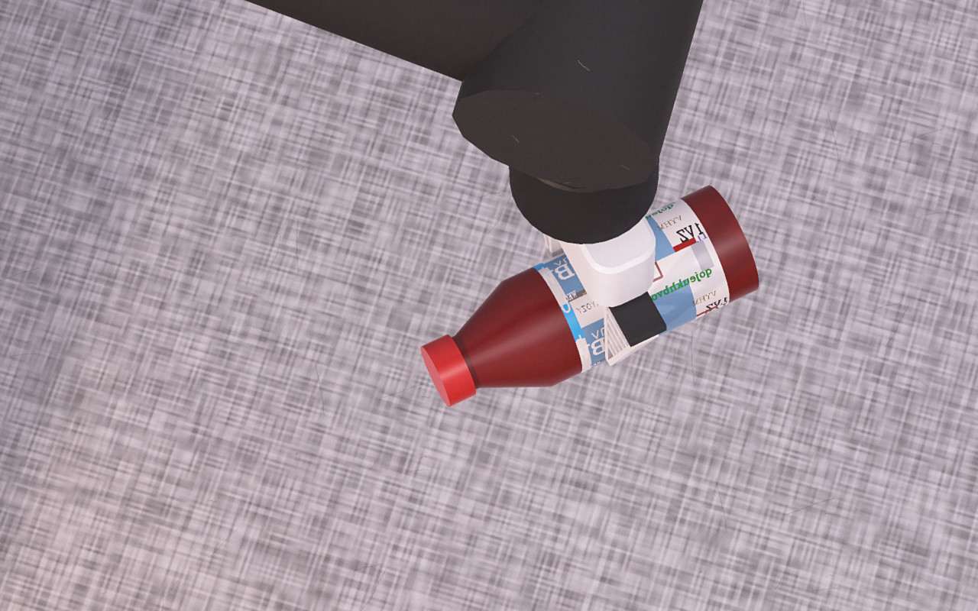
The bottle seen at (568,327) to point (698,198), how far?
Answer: 9 cm.
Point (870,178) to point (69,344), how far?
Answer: 56 cm.
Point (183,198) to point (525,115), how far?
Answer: 120 cm.
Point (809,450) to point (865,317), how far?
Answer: 10 cm.
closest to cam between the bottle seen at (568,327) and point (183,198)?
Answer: The bottle seen at (568,327).
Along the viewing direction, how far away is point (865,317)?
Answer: 253 cm.
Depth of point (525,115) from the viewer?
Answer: 139 cm.
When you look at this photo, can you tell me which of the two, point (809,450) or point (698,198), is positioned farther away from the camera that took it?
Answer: Point (809,450).
